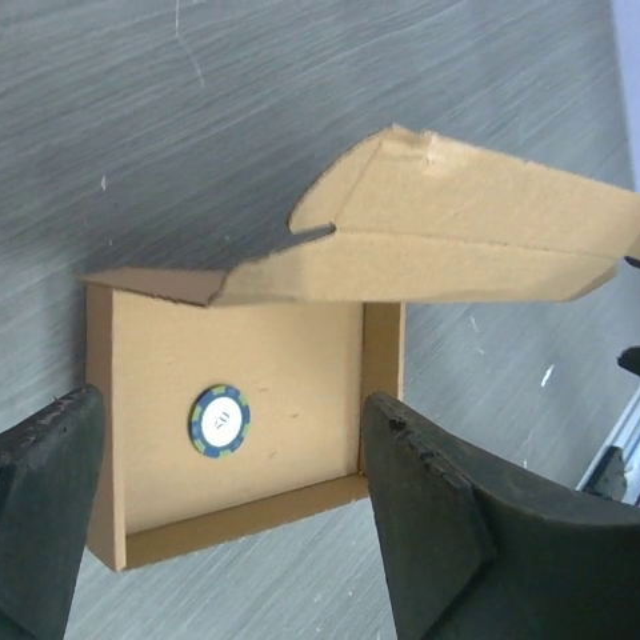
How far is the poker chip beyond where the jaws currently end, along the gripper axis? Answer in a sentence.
Depth-wise, along the approach, the poker chip lies in front of the fingers by 8.5 cm.
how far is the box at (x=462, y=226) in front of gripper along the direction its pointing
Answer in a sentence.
Along the gripper's pointing direction, the box lies ahead of the fingertips by 5.6 cm.
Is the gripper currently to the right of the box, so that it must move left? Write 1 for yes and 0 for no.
0
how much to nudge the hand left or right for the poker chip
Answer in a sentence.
Relative to the jaws, the side-to-side position of the poker chip is 0.7 cm left.
